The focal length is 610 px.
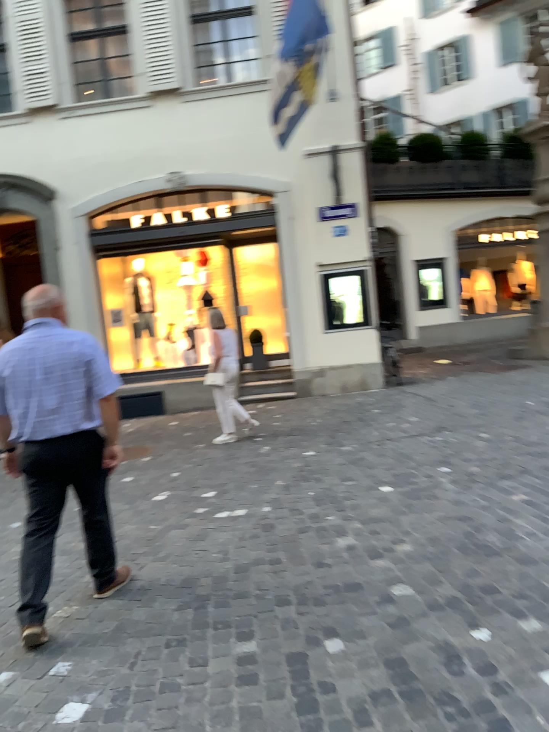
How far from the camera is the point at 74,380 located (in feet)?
9.66

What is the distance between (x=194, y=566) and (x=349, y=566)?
90 centimetres

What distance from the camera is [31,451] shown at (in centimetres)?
289

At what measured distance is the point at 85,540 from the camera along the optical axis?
127 inches

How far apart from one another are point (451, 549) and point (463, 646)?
35.5 inches

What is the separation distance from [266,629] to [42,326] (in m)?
1.78

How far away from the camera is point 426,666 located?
2260 mm

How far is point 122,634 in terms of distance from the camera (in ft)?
9.18

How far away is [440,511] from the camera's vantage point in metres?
3.79

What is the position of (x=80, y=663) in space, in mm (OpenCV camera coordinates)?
(-828, 1309, 2609)

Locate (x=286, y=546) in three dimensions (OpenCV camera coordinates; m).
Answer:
(0.08, 1.11, 3.59)

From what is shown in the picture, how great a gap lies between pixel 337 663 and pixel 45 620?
1.54 meters

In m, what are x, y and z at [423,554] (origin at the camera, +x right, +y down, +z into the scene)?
(0.79, 1.03, 3.20)

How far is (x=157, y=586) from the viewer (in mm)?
3275

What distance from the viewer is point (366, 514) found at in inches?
154

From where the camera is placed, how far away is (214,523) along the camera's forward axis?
419cm
